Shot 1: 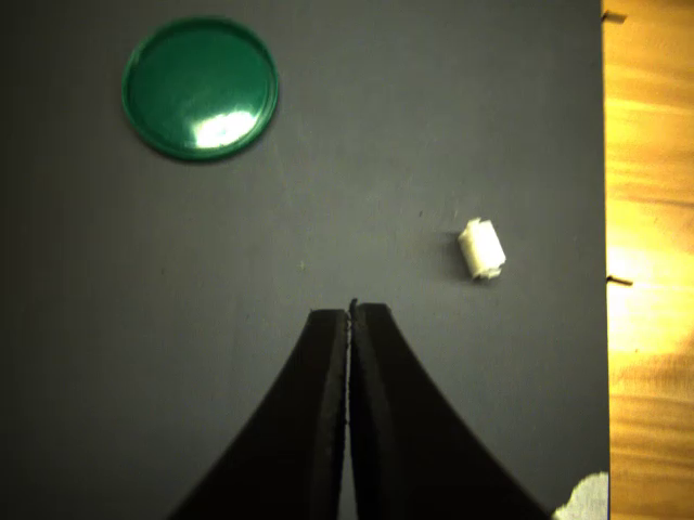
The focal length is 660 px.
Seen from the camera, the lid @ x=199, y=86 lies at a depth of 0.391 m.
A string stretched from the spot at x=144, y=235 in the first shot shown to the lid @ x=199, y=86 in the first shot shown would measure 0.094 m.
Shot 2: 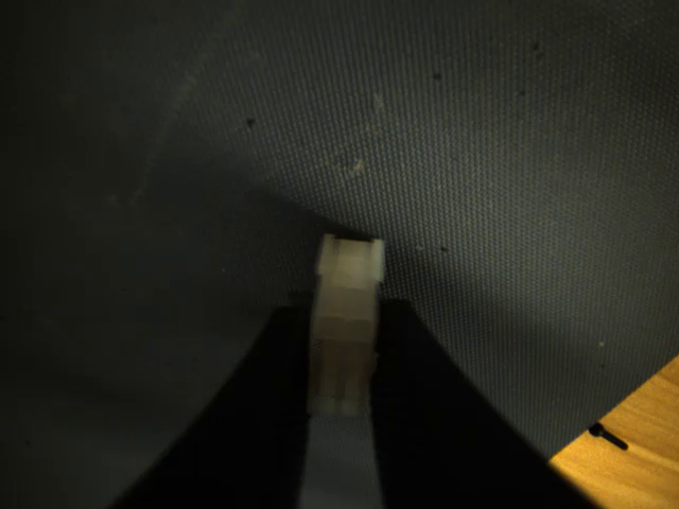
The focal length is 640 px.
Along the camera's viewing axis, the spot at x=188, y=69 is 0.114 m out.
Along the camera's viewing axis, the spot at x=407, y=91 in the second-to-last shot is 0.407 m out.
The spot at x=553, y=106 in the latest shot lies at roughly 0.117 m from the camera.
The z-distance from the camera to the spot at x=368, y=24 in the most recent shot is 0.110 m.
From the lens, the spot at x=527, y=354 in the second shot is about 0.144 m away.
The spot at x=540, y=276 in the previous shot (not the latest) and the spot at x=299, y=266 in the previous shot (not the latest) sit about 0.135 m from each other.
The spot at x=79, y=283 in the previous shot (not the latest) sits 0.358 m from the camera.
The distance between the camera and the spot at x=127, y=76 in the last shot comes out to 0.115 m.
